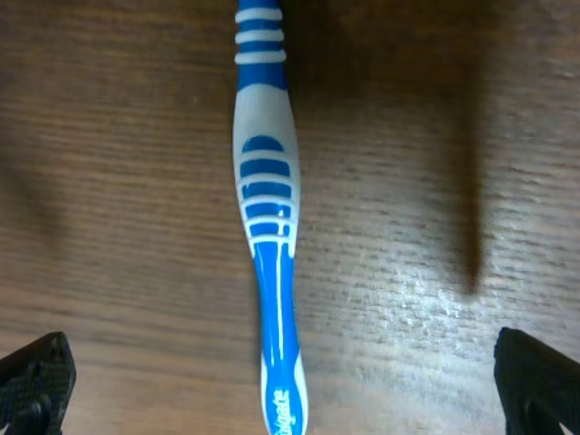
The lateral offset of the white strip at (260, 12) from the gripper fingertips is 2 mm left.
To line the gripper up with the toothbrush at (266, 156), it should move 1 mm left and 46 mm up.
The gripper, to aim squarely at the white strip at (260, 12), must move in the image up.
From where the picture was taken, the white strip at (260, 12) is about 74 mm away.
